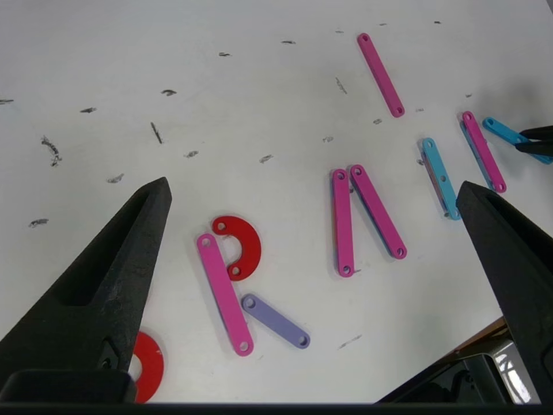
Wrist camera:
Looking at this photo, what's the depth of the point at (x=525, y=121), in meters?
around 0.595 m
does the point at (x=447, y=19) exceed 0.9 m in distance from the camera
no
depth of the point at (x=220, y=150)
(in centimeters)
around 42.5 cm
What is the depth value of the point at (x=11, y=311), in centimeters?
around 33.4 cm
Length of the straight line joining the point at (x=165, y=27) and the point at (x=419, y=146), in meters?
around 0.363 m
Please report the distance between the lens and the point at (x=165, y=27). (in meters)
around 0.436 m
